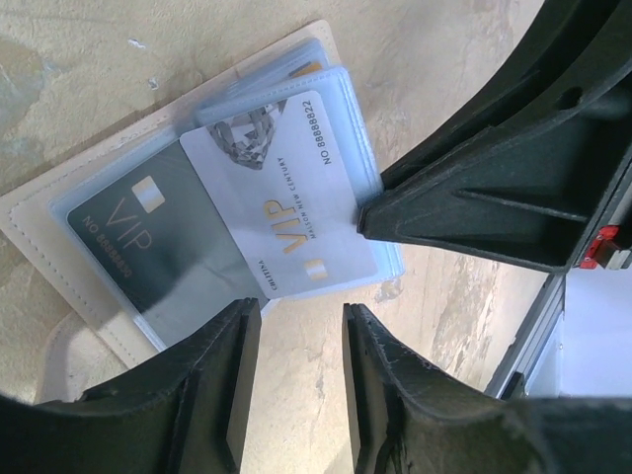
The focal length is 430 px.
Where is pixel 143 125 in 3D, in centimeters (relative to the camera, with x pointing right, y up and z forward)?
(-6.1, 4.0, 15.2)

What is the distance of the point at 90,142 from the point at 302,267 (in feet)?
0.301

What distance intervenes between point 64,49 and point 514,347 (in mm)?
582

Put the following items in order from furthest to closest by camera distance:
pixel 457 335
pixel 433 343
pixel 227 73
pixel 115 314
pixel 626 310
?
pixel 626 310 → pixel 457 335 → pixel 433 343 → pixel 227 73 → pixel 115 314

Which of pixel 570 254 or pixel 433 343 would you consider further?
pixel 433 343

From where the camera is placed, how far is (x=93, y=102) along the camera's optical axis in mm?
140

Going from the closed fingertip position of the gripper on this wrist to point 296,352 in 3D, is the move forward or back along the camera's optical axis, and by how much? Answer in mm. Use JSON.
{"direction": "forward", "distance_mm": 86}

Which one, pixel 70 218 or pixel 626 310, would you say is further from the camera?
pixel 626 310

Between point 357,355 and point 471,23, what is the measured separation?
30.6 centimetres

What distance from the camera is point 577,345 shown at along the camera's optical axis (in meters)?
0.706

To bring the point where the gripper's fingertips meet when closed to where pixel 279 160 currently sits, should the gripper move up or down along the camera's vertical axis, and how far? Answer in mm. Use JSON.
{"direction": "up", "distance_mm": 53}

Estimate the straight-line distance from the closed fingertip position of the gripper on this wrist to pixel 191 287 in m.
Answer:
0.051

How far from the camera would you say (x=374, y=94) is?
248mm

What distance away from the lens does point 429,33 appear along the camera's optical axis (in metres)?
0.278

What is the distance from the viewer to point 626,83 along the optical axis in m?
0.132

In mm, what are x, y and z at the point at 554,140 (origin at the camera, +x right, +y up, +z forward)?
(83, 33, 145)

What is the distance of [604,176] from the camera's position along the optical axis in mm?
142

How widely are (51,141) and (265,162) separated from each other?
6.8 cm

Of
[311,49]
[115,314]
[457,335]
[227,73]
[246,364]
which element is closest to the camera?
[246,364]

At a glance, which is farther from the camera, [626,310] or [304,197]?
[626,310]

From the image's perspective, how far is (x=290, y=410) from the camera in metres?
0.238

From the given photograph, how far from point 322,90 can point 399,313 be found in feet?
0.684

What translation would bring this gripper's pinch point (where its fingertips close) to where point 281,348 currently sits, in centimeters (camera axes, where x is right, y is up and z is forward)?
(-1.2, -3.3, 7.6)

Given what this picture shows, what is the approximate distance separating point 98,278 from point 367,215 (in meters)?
0.098

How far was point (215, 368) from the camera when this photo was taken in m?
0.090

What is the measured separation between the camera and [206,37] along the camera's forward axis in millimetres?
165

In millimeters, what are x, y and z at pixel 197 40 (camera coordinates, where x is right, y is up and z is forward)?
(-46, 75, 163)
